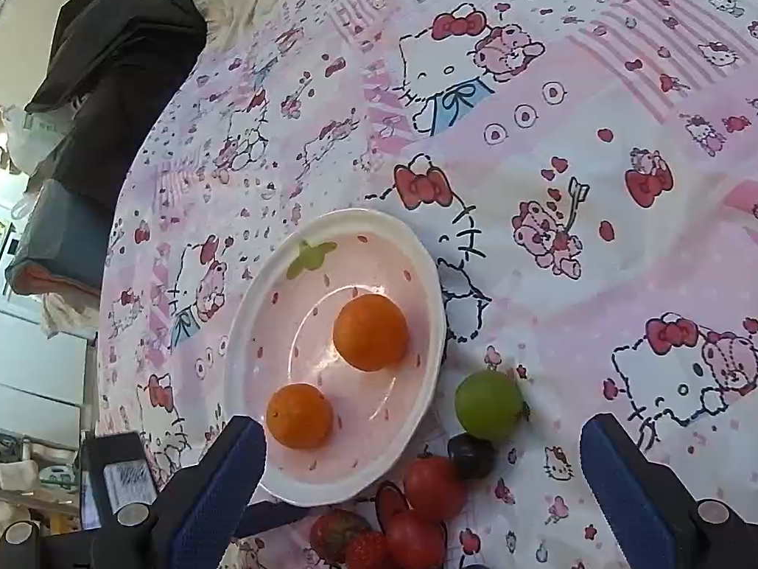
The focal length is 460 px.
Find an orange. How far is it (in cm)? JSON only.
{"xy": [368, 329], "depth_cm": 25.3}
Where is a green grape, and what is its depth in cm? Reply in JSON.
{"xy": [491, 405], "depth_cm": 20.2}
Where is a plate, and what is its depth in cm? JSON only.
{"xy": [352, 252], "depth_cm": 31.9}
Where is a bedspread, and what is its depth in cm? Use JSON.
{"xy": [688, 85], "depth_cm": 18.7}
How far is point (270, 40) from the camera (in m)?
0.599
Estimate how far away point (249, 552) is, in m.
0.269
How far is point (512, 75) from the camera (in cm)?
26.8
